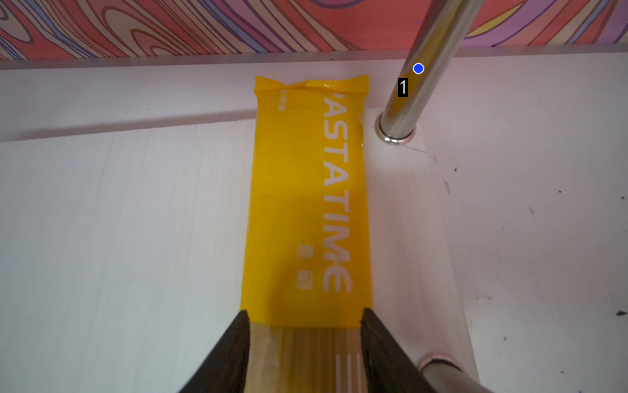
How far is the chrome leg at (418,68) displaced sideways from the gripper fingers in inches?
Probably 2.6 in right.

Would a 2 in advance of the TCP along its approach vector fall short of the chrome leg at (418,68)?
yes

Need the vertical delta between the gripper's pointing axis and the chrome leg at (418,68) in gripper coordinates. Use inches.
Just 3.7 in up.

